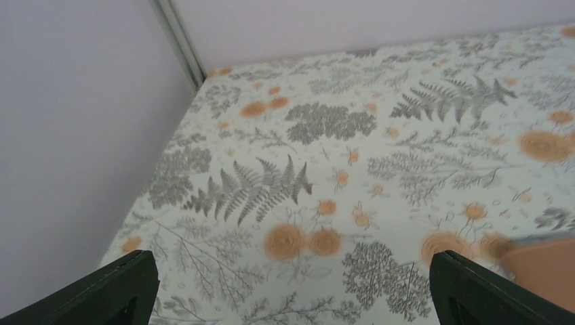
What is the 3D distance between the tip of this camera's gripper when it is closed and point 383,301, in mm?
177

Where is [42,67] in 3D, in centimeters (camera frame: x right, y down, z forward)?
(-25.5, -9.8, 30.0)

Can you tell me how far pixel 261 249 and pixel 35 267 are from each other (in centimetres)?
22.3

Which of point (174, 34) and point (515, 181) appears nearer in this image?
point (515, 181)

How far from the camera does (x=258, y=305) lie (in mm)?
252

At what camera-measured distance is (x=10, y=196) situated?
0.269m

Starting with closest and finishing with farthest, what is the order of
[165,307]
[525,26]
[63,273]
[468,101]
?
[165,307] < [63,273] < [468,101] < [525,26]

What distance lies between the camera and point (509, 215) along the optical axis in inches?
10.33

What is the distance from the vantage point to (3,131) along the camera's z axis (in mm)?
266

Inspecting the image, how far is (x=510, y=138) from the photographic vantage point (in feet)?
1.054

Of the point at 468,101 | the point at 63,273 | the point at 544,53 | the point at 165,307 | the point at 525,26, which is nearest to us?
the point at 165,307

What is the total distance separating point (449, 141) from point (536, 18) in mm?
309

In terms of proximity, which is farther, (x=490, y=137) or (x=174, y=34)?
(x=174, y=34)

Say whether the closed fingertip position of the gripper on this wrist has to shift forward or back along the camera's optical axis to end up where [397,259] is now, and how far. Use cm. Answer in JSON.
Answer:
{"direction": "forward", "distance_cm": 16.1}

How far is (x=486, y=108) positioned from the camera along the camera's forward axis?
0.360 m

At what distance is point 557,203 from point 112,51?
0.528 meters

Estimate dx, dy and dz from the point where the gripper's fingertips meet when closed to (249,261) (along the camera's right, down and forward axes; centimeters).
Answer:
(-4.0, 6.2, 18.7)

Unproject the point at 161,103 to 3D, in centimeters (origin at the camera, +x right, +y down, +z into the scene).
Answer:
(-21.1, -9.7, 48.6)

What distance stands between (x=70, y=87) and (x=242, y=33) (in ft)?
0.985

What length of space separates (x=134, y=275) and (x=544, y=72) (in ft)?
1.676

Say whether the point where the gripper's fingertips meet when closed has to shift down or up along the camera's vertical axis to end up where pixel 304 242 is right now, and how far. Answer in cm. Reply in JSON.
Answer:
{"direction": "down", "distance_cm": 4.4}

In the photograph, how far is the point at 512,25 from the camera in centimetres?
46.6

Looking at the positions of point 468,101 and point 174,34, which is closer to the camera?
point 468,101

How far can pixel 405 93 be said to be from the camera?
0.413 meters

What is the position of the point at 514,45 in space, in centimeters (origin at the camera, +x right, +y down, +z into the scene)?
(34.0, -17.5, 43.8)

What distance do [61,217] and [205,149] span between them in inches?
7.10

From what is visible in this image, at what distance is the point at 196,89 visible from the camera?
59.7cm
